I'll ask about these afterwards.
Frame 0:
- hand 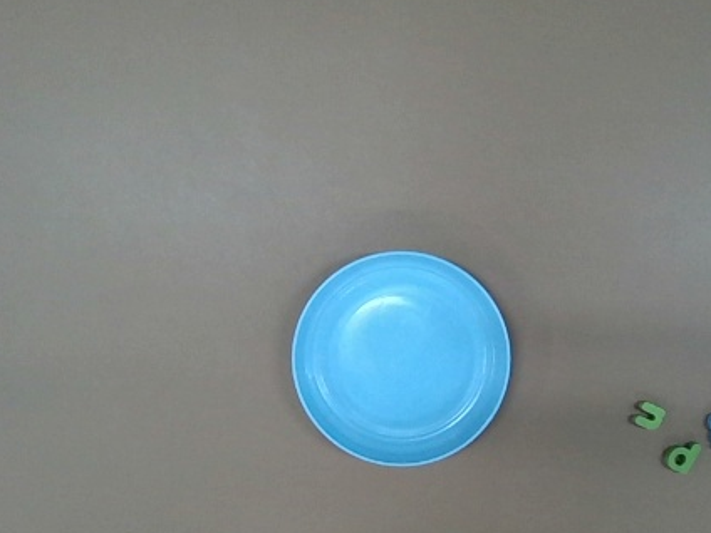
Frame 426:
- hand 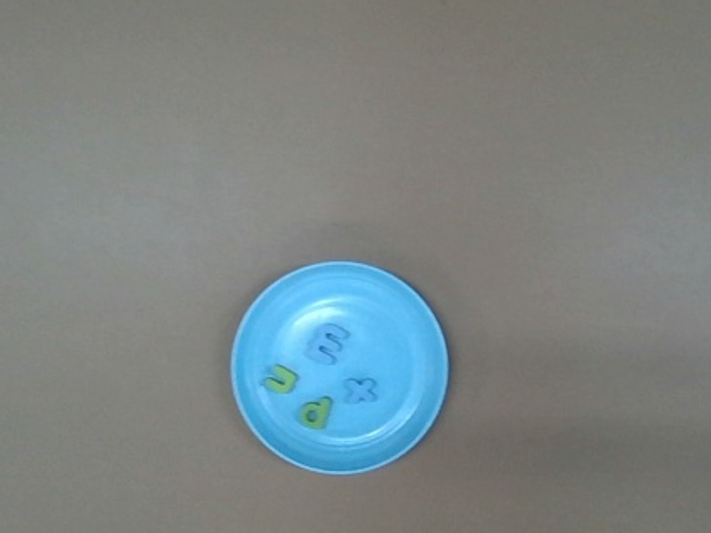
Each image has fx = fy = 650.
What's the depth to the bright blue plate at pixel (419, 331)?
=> 61.4 cm.
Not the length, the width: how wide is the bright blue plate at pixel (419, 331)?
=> 20.1 cm.
